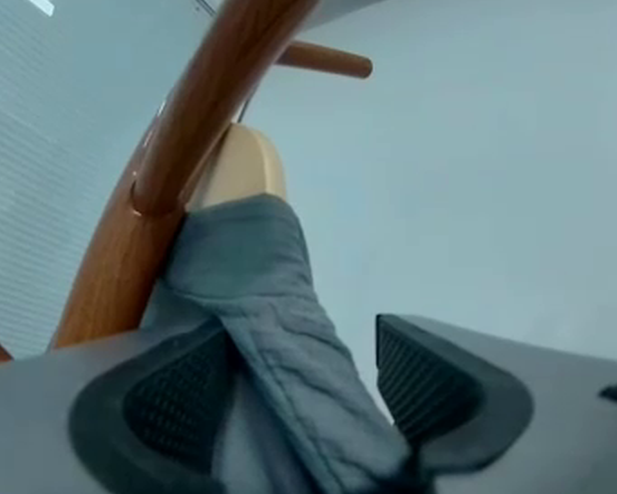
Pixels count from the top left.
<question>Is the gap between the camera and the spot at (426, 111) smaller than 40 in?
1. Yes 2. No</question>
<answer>1</answer>
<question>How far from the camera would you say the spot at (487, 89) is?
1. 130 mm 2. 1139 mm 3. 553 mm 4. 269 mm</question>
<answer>3</answer>
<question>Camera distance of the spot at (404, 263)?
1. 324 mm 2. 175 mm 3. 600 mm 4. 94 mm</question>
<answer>3</answer>
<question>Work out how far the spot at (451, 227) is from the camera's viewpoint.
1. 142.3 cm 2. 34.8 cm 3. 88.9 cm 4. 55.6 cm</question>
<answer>4</answer>
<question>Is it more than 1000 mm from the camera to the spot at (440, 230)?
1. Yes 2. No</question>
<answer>2</answer>
